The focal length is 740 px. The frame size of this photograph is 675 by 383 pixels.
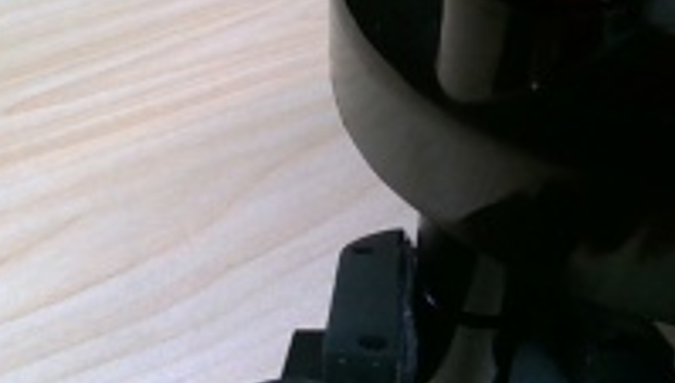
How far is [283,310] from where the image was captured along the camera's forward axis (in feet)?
0.57

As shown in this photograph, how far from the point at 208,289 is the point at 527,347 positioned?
0.358 ft

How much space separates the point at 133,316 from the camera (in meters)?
0.17

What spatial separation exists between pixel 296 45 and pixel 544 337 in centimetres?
16.9

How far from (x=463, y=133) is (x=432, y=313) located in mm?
29

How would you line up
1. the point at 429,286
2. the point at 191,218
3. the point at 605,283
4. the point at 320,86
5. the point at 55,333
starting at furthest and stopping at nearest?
the point at 320,86 → the point at 191,218 → the point at 55,333 → the point at 429,286 → the point at 605,283

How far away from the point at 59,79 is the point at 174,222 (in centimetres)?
6.8

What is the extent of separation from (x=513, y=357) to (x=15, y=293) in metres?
0.14

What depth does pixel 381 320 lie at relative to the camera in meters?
0.08

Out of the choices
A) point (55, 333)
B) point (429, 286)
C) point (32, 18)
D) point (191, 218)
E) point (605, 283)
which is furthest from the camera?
point (32, 18)

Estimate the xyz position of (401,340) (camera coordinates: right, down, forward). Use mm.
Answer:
(7, 17, 80)

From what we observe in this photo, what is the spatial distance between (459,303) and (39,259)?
0.13 m

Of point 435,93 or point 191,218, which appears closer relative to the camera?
point 435,93

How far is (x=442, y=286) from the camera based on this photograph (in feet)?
0.28

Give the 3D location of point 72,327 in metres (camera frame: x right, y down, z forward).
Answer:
(-0.060, 0.032, 0.173)

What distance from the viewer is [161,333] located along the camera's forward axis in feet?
0.56

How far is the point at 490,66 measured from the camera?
0.207 feet

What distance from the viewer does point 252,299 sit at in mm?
175

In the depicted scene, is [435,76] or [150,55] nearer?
[435,76]

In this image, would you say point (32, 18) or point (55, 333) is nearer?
point (55, 333)

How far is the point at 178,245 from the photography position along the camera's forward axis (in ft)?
0.61

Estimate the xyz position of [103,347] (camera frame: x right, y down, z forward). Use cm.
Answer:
(-5.2, 3.6, 16.9)

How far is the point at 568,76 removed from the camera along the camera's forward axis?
6.1 cm
